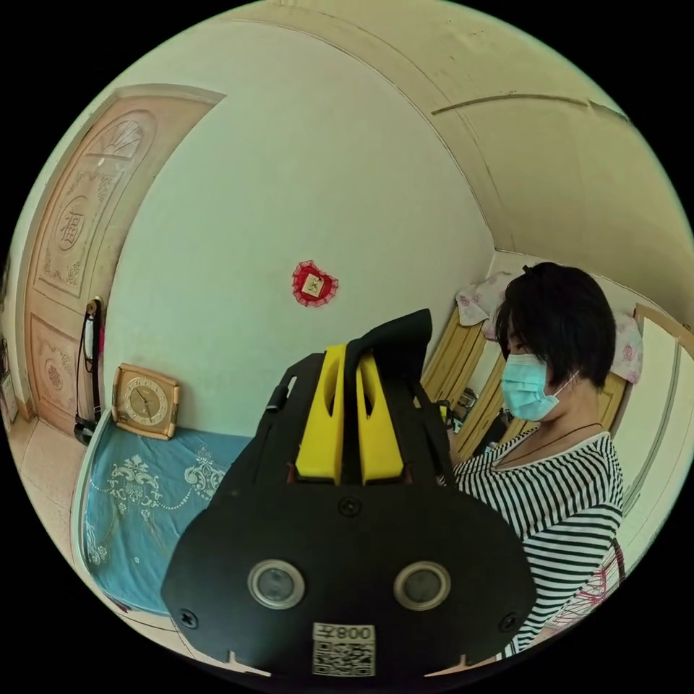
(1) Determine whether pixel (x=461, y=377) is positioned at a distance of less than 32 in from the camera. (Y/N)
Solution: N
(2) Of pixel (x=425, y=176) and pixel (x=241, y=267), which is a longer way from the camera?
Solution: pixel (x=425, y=176)
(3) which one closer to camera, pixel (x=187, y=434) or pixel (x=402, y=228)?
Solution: pixel (x=187, y=434)
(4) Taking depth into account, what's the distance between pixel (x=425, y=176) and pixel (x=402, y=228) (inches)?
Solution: 24.9 in
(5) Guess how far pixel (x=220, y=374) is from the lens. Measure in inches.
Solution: 44.9 in
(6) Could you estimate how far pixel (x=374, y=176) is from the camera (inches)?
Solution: 44.6 in
